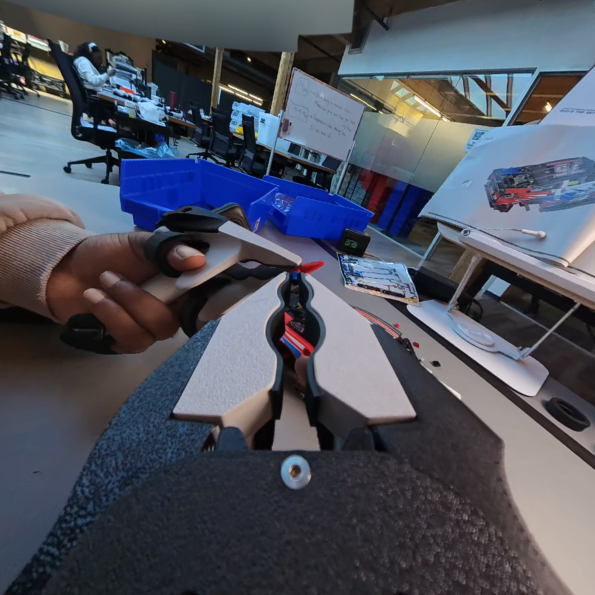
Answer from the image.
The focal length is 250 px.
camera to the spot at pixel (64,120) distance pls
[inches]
Approximately 164.3in.
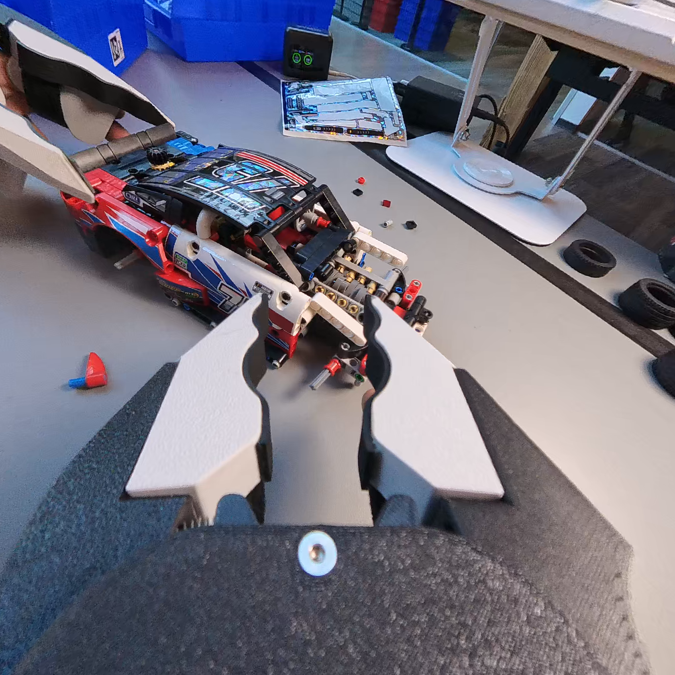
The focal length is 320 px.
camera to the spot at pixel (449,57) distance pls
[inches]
Approximately 150.5in.
